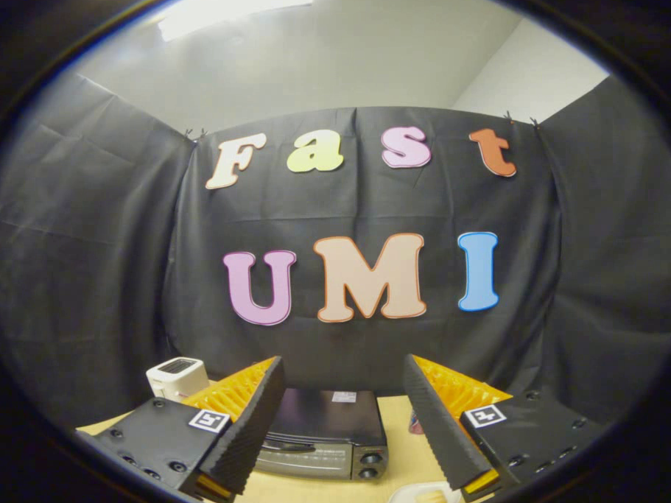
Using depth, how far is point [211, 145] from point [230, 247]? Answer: 685 millimeters
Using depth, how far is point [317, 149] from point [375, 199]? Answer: 352 millimeters
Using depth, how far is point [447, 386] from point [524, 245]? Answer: 858 millimeters
